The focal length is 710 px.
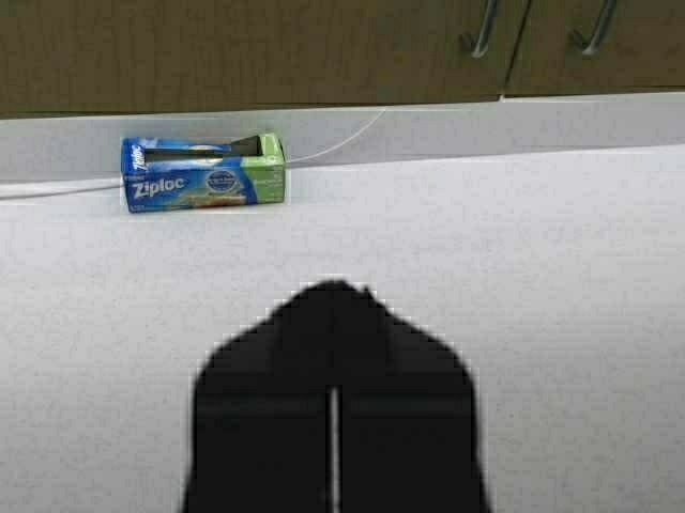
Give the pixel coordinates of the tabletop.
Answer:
(535, 268)

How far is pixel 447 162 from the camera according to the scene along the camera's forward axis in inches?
35.65
